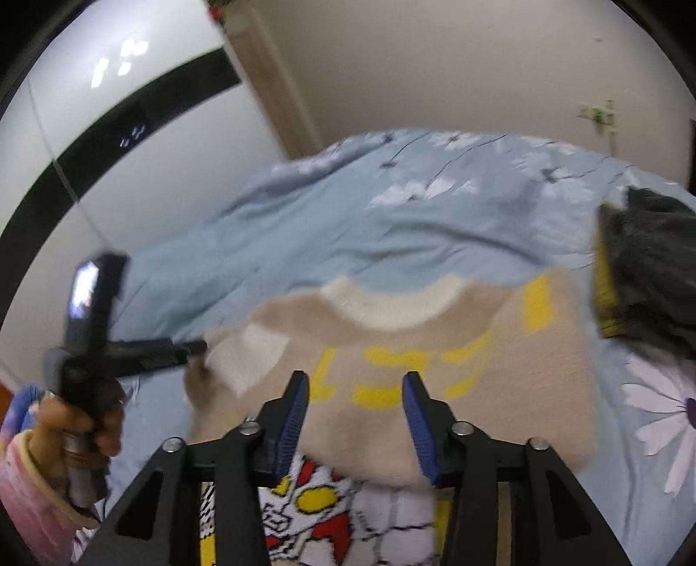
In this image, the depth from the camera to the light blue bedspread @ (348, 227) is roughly 13in.
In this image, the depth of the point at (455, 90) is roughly 48in.
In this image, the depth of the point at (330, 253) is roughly 13in.
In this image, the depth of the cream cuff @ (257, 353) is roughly 9in.
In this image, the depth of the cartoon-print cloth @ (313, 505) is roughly 6in.
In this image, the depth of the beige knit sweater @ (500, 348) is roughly 6in.
